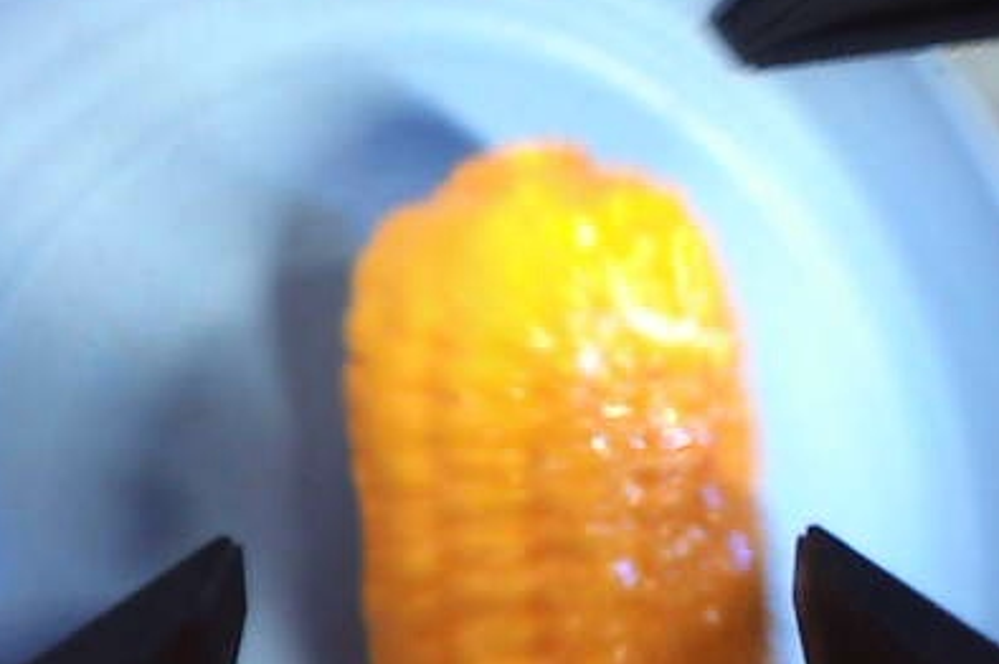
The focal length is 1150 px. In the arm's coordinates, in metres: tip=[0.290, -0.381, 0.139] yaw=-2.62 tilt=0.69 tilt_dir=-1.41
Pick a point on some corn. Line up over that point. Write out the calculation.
Corn: pixel (546, 399)
Spot straight below the gripper: (527, 565)
Gap right in the image ≈ 0.002 m
Gap up in the image ≈ 0.018 m
Image right, in the arm's axes = (cos(yaw), sin(yaw)) = (cos(-2.62), sin(-2.62)) = (-0.867, -0.498)
Image up, in the arm's axes = (-sin(yaw), cos(yaw)) = (0.498, -0.867)
Move = gap right · image right + gap up · image up = 0.002 · (-0.867, -0.498) + 0.018 · (0.498, -0.867) = (0.007, -0.017) m
Target = tip + move = (0.290, -0.381) + (0.007, -0.017) = (0.297, -0.398) m
Distance to move = √(0.007² + (-0.017)²) = 0.018 m
Lined up already (within 0.02 m)? 0.018 < 0.02, so yes
